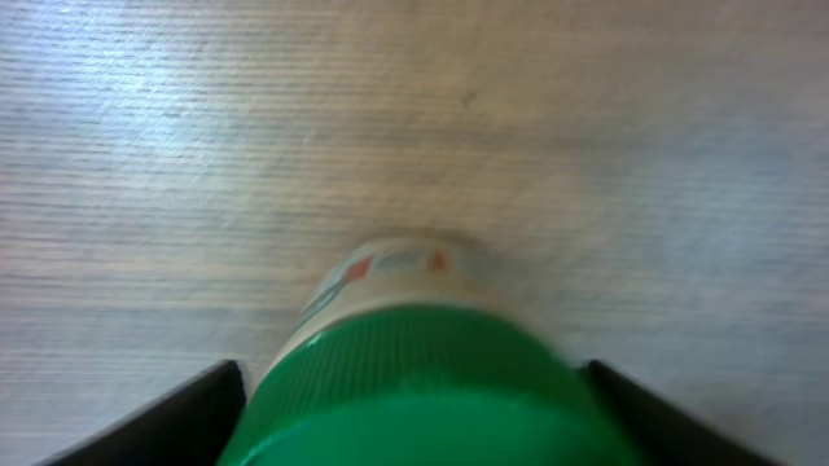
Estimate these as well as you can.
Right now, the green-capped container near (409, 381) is 0.045m from the gripper tips.
